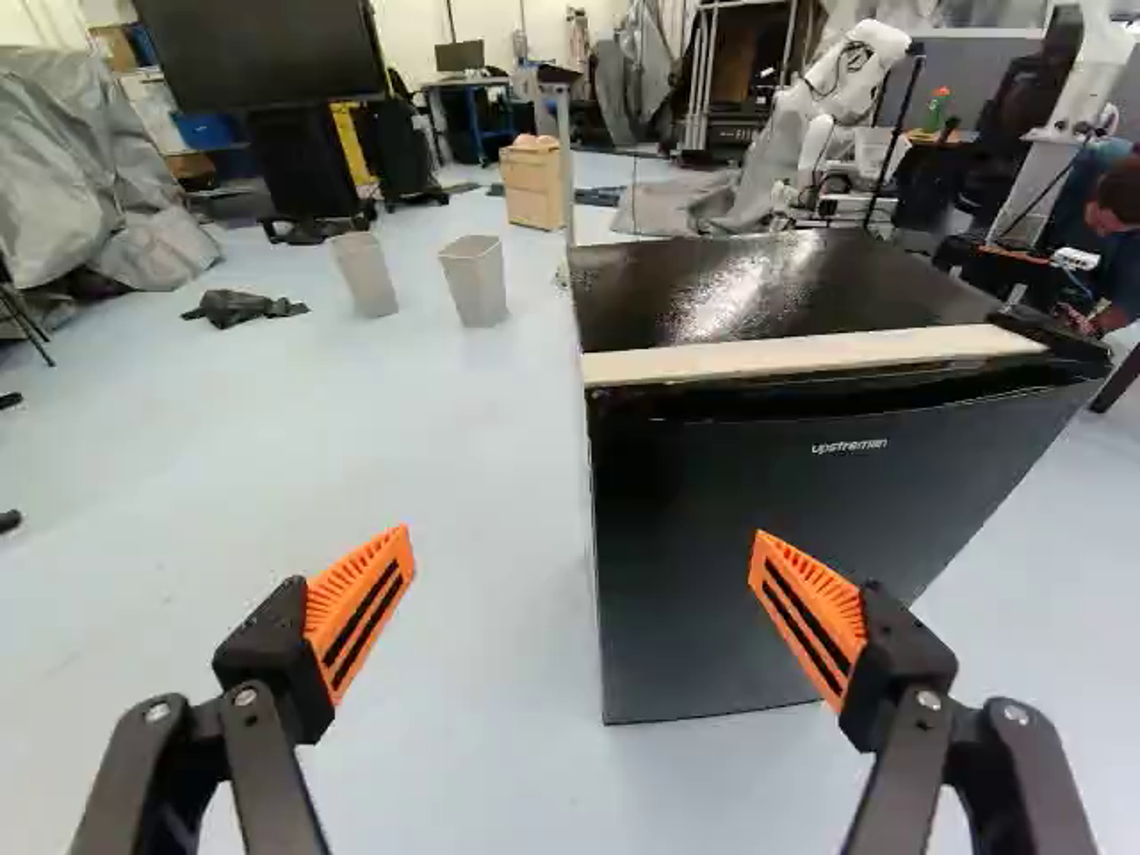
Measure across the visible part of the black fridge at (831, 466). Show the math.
Physical span ≈ 46.1 cm
Opposite edges: (594, 486), (1044, 449)
Apparent span = √((1044 − 594)² + (486 − 449)²) = 452 px
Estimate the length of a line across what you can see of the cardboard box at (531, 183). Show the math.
Physical span ≈ 62.8 cm
Opposite edges: (530, 149), (534, 227)
Apparent span = √((534 − 530)² + (227 − 149)²) = 78 px
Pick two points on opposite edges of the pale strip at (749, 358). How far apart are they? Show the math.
Physical span ≈ 42.3 cm
Opposite edges: (583, 371), (1023, 338)
Apparent span = √((1023 − 583)² + (371 − 338)²) = 441 px
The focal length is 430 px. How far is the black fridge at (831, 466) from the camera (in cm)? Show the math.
Distance = focal length × physical span ÷ apparent span = 430 × 46.1 ÷ 452 = 43.9 cm
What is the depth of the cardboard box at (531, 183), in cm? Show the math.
Distance = focal length × physical span ÷ apparent span = 430 × 62.8 ÷ 78 = 346.2 cm
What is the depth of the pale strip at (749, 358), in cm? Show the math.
Distance = focal length × physical span ÷ apparent span = 430 × 42.3 ÷ 441 = 41.2 cm
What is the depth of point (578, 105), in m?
6.96
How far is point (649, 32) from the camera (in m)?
6.40
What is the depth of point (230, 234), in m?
4.20
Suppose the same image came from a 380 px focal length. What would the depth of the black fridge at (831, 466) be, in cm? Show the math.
Distance = focal length × physical span ÷ apparent span = 380 × 46.1 ÷ 452 = 38.8 cm
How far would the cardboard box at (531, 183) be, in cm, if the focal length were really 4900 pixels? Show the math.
Distance = focal length × physical span ÷ apparent span = 4900 × 62.8 ÷ 78 = 3945.1 cm
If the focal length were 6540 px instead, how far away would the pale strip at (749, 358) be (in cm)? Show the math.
Distance = focal length × physical span ÷ apparent span = 6540 × 42.3 ÷ 441 = 627.3 cm
